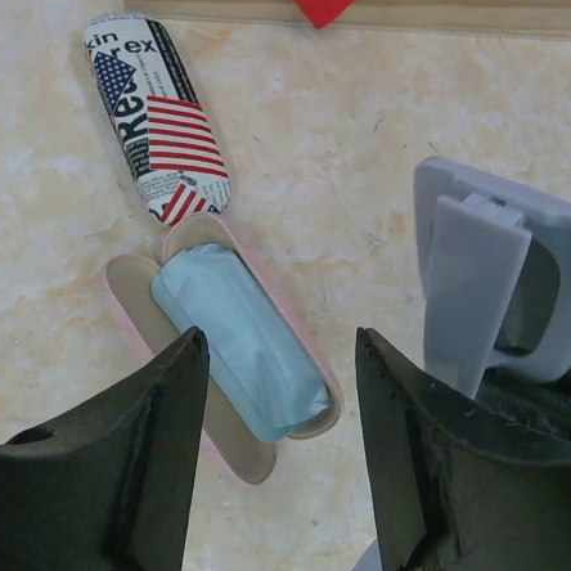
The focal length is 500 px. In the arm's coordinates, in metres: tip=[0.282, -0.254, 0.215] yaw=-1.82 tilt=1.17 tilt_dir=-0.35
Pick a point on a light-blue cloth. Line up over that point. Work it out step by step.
Light-blue cloth: at (235, 335)
Spot straight below the gripper: (215, 387)
Offset right in the image ≈ 0.011 m
Offset up in the image ≈ 0.034 m
Image right, in the arm's axes = (cos(yaw), sin(yaw)) = (cos(-1.82), sin(-1.82)) = (-0.247, -0.969)
Image up, in the arm's axes = (-sin(yaw), cos(yaw)) = (0.969, -0.247)
Move = offset right × image right + offset up × image up = 0.011 × (-0.247, -0.969) + 0.034 × (0.969, -0.247) = (0.030, -0.019) m
Target = tip + move = (0.282, -0.254) + (0.030, -0.019) = (0.312, -0.273) m
Distance to move = √(0.030² + (-0.019)²) = 0.036 m
Lined up before moving (within 0.02 m)? 0.036 ≥ 0.02, so no
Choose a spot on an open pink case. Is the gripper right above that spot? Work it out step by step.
Open pink case: at (127, 296)
Spot straight below the gripper: (215, 387)
Offset right in the image ≈ -0.057 m
Offset up in the image ≈ 0.049 m
Image right, in the arm's axes = (cos(yaw), sin(yaw)) = (cos(-1.82), sin(-1.82)) = (-0.247, -0.969)
Image up, in the arm's axes = (-sin(yaw), cos(yaw)) = (0.969, -0.247)
Move = offset right × image right + offset up × image up = -0.057 × (-0.247, -0.969) + 0.049 × (0.969, -0.247) = (0.062, 0.043) m
Target = tip + move = (0.282, -0.254) + (0.062, 0.043) = (0.344, -0.211) m
Distance to move = √(0.062² + 0.043²) = 0.075 m
Lined up (within 0.02 m)? 0.075 ≥ 0.02, so no
